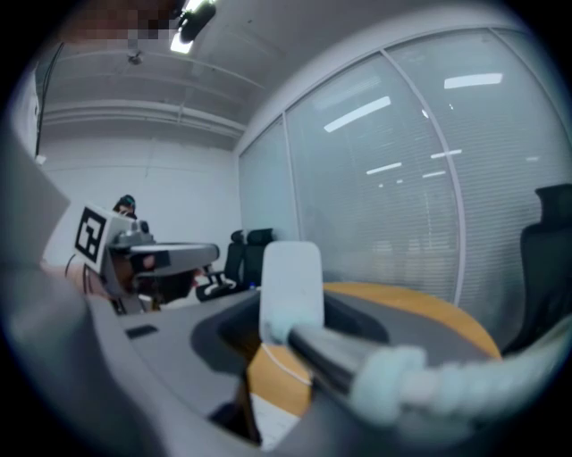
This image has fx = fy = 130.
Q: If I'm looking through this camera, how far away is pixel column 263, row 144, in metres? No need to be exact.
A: approx. 1.47 m
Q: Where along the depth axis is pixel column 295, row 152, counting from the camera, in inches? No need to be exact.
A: approx. 44 in
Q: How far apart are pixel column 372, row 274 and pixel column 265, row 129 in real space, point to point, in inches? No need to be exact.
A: approx. 71 in
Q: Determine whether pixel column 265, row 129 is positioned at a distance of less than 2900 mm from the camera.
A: yes
